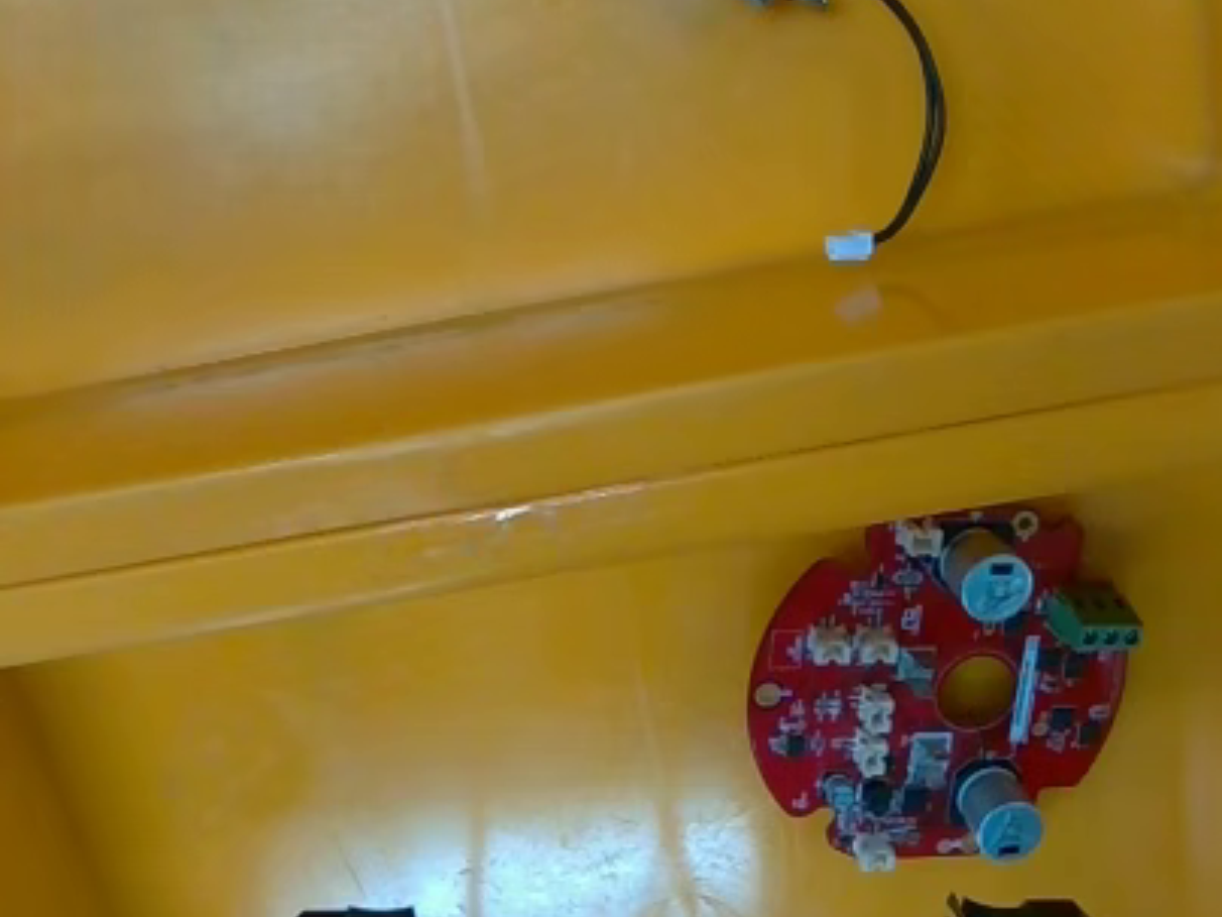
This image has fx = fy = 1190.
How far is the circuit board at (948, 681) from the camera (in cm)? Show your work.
Actual span ≈ 7.6 cm
Opposite edges: (753, 751), (1063, 640)
Span in the image = √((1063 - 753)² + (751 - 640)²) = 329 px
Distance = focal length × actual span / span in the image = 1190 × 7.6 / 329 = 27.5 cm
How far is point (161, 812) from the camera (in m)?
0.30
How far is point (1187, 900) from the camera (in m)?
0.30
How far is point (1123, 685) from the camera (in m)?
0.28
